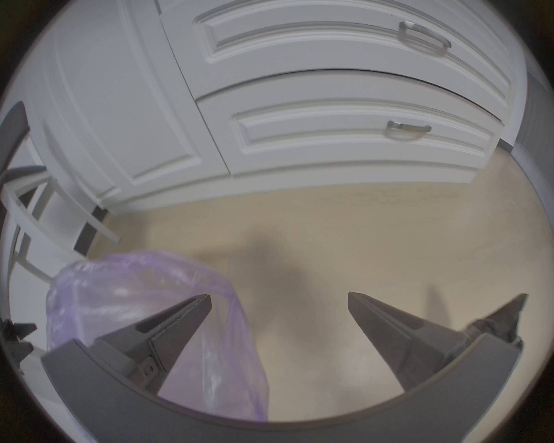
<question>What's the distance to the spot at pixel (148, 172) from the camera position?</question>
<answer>About 33.5 cm.</answer>
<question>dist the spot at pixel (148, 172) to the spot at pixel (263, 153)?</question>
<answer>Looks like 34.3 cm.</answer>
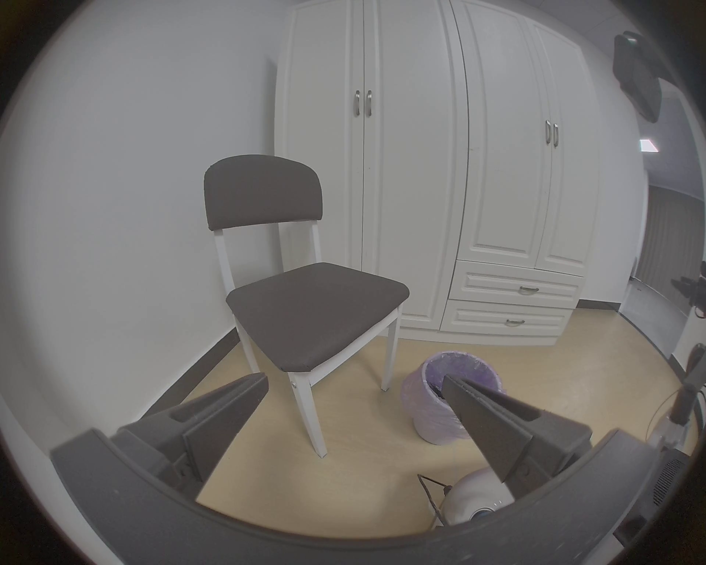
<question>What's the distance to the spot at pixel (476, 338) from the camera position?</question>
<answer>About 86.1 cm.</answer>
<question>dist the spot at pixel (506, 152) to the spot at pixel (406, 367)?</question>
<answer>Looks like 98.1 cm.</answer>
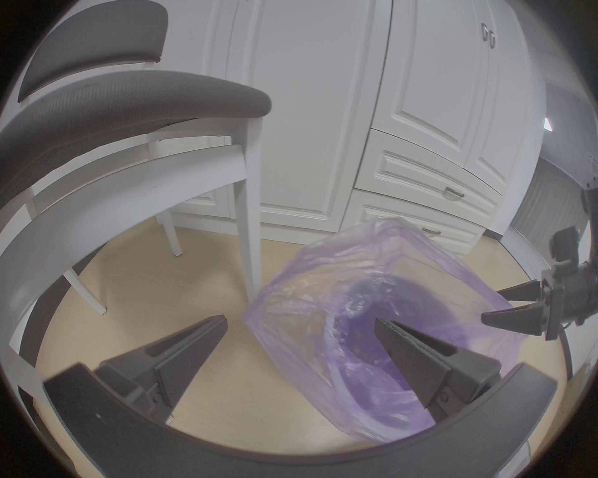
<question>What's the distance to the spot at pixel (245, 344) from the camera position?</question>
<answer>About 32.7 cm.</answer>
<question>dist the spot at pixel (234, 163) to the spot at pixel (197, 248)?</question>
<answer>Looks like 51.0 cm.</answer>
